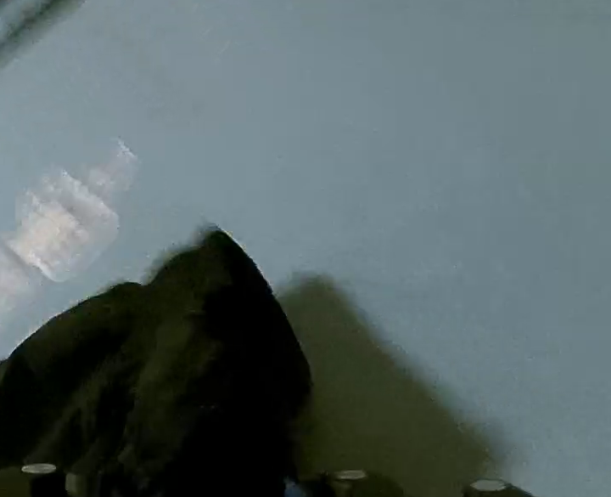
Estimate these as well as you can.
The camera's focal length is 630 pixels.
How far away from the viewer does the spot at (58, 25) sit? Approx. 84.1 cm.
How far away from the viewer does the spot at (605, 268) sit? Approx. 19.5 cm.
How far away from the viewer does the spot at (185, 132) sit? Approx. 40.2 cm.
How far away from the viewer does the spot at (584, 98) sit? Approx. 24.9 cm.
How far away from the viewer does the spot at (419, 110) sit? Approx. 29.6 cm.
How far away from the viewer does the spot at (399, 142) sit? Approx. 28.8 cm.
